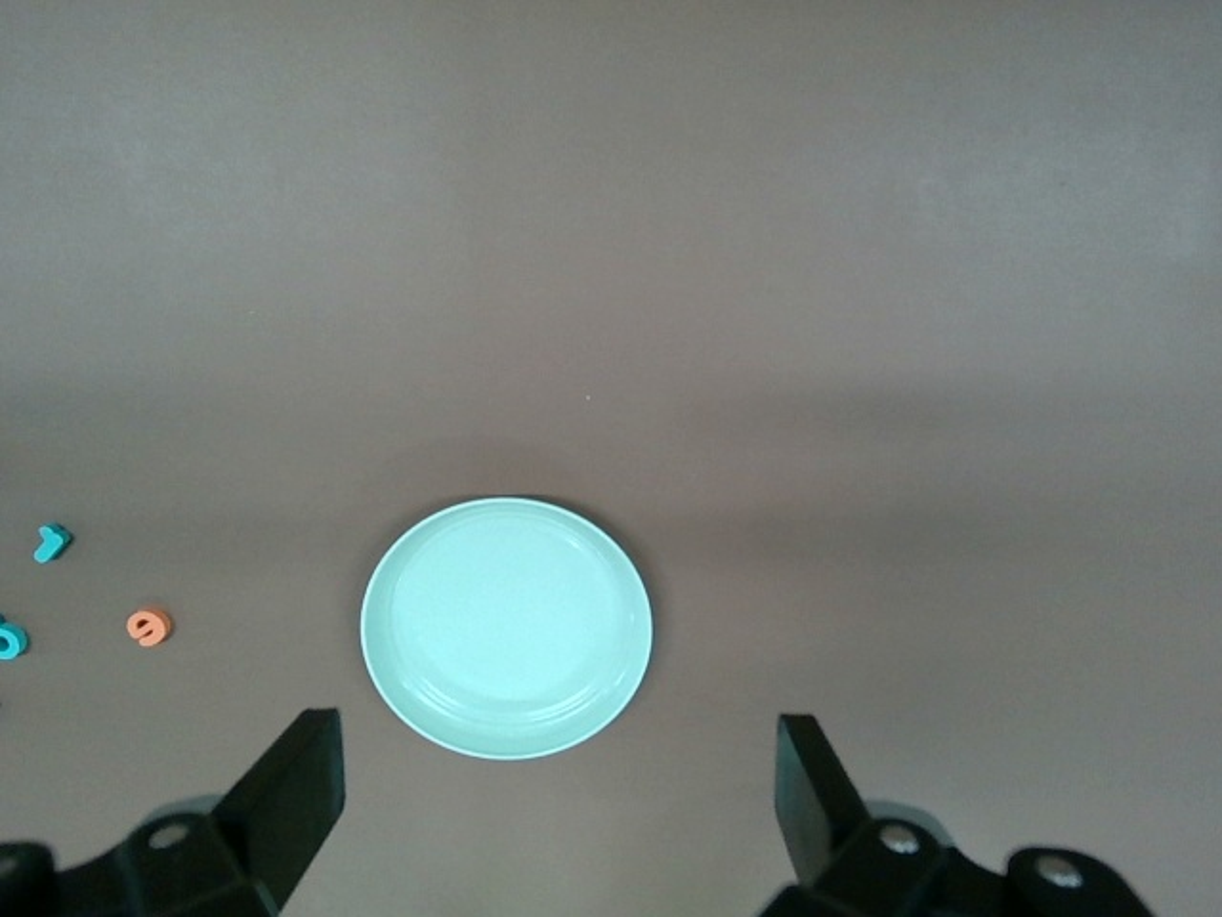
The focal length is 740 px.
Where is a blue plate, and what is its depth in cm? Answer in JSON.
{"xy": [506, 625], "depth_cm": 52.3}
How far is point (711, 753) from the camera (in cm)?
56.4
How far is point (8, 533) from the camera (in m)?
0.495
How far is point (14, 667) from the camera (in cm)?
52.2
